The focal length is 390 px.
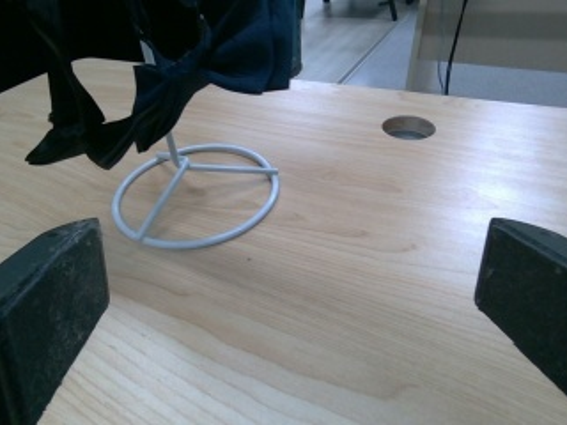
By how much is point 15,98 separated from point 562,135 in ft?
2.111

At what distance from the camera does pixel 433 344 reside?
8.15 inches

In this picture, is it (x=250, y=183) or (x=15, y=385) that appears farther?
(x=250, y=183)

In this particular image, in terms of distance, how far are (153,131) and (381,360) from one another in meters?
0.173

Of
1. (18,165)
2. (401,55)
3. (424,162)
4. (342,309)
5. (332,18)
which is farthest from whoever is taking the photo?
(332,18)

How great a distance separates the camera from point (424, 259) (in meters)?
0.252

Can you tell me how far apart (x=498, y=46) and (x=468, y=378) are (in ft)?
4.569

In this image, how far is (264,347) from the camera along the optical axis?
0.207 metres

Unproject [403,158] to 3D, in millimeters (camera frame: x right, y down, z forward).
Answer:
(103, -47, 340)

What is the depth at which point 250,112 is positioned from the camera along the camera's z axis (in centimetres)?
42.4

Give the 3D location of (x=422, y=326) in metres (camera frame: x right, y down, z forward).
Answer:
(0.076, 0.062, 0.215)

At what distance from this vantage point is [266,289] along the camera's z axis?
9.35 inches

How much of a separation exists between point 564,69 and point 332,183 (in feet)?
4.384

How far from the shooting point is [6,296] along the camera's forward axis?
0.057 m

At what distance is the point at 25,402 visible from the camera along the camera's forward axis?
60 mm

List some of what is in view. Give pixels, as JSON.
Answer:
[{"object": "bow ties", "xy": [167, 68]}]

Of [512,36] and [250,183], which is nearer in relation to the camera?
[250,183]

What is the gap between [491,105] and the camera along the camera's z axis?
409mm
